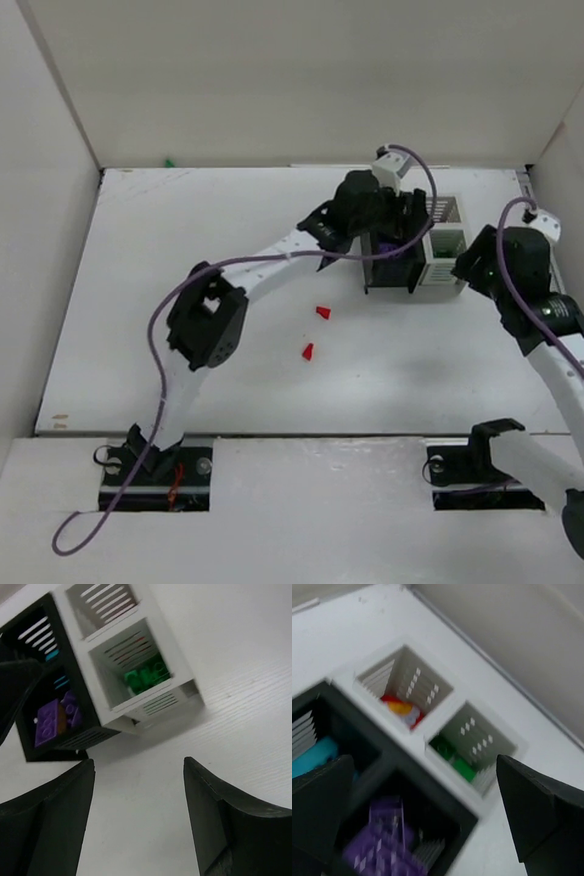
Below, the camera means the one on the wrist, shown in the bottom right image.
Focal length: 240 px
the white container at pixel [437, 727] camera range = 23 centimetres
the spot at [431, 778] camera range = 21 centimetres
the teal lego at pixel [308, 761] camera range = 24 centimetres
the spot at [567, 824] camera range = 7 centimetres
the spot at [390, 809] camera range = 23 centimetres
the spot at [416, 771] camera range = 21 centimetres
